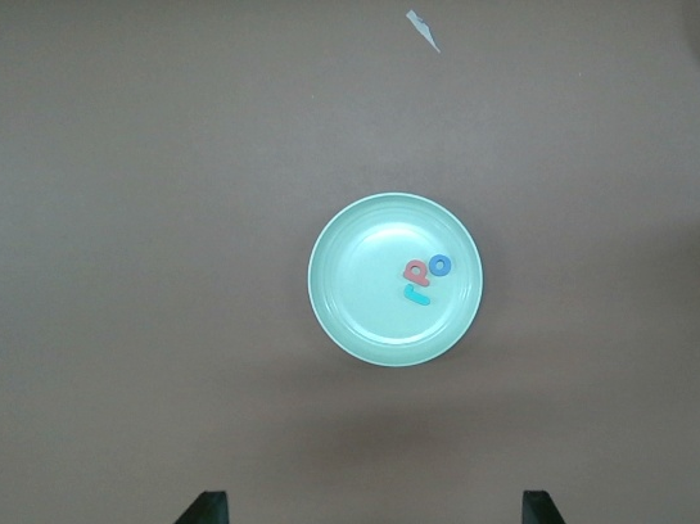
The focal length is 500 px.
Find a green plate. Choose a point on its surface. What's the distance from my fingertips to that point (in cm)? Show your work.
Where the fingertips would meet: pixel (377, 502), depth ~ 16.4 cm
Green plate: pixel (365, 315), depth ~ 58.8 cm
Forward = object depth - fingertip depth = 58.8 - 16.4 = 42.4 cm
Right of the fingertips ~ -4.0 cm
Down from the fingertips ~ -6.1 cm
Distance = sqrt(forward**2 + right**2 + down**2) = sqrt(42.4**2 + (-4.0)**2 + (-6.1)**2) = 43.0 cm
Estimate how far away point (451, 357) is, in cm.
60.4
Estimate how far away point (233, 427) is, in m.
0.613
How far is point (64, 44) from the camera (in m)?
0.544
